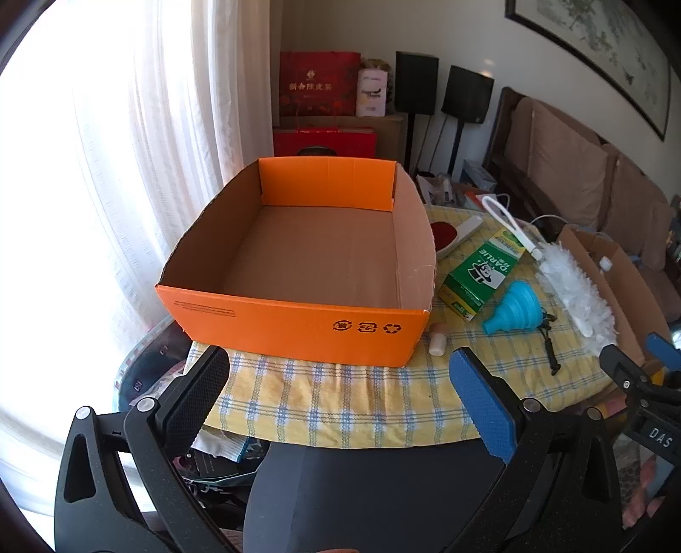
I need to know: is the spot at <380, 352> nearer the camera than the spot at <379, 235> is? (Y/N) Y
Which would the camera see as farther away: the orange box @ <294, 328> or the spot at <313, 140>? spot at <313, 140>
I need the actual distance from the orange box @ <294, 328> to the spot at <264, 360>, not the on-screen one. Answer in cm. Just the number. 7.4
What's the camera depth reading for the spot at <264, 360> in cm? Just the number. 25.1
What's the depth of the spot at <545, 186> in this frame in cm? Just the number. 75.1
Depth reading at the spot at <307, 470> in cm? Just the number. 19.2
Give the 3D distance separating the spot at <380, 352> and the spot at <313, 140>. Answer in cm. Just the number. 61.0
